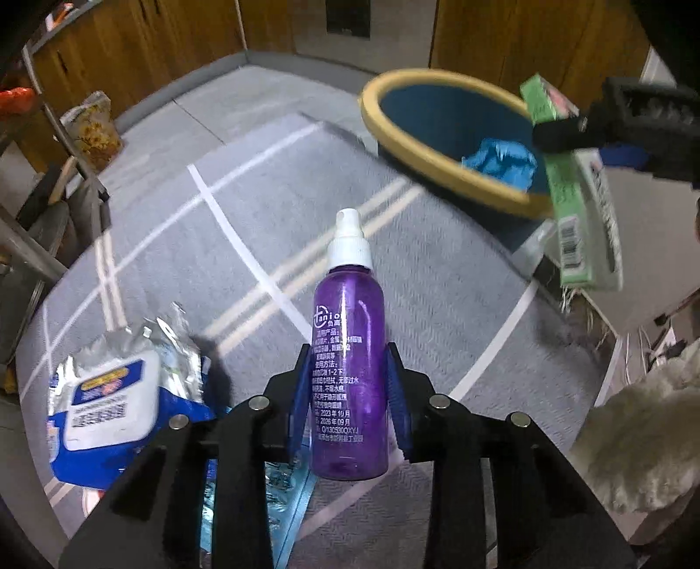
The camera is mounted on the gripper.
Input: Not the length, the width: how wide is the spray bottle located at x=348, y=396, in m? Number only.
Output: 0.03
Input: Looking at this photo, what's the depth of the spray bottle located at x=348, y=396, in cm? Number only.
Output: 9
